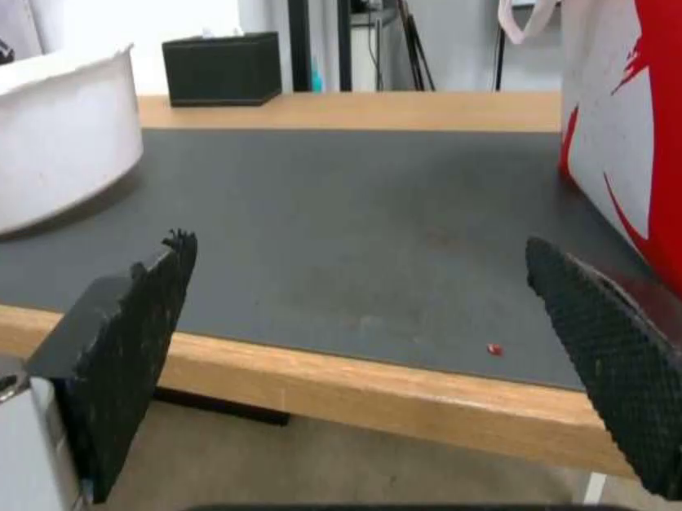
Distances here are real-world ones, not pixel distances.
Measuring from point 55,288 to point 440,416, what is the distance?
310 mm

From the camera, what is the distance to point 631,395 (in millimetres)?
88

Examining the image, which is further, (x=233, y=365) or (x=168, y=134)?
(x=168, y=134)

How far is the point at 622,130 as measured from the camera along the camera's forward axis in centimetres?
27.8

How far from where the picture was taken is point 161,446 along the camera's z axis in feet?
4.143

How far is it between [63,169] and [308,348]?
284mm

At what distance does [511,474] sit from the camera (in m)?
1.118

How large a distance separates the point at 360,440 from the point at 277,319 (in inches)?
40.58

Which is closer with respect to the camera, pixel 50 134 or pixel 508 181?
pixel 50 134

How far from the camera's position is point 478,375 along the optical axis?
22.7 centimetres

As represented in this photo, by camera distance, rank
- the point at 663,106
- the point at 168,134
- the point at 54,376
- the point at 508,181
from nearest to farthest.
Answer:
the point at 54,376, the point at 663,106, the point at 508,181, the point at 168,134

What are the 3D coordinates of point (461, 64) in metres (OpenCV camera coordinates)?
(0.881, -1.048, 2.913)

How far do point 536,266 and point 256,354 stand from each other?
0.174 metres

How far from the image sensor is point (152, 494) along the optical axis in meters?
1.149

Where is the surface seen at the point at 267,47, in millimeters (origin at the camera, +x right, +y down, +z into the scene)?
(-143, -307, 776)

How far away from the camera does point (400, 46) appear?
2.760m

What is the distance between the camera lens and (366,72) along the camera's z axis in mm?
1982

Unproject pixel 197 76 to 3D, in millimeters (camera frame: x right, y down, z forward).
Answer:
(-278, -262, 765)

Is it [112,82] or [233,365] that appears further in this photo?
[112,82]

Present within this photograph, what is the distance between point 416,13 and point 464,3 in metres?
0.330

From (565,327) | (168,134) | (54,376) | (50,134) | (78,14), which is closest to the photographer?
(54,376)

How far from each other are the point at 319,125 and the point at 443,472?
854 mm

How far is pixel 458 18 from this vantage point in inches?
110.39
